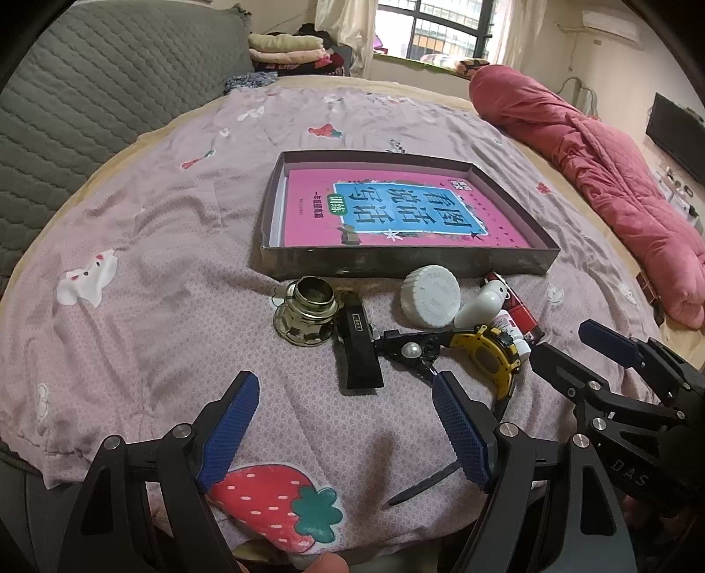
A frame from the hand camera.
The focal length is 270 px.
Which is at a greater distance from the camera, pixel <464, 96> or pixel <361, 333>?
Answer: pixel <464, 96>
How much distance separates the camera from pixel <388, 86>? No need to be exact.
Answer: 1.14 m
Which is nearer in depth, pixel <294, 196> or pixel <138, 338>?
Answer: pixel <138, 338>
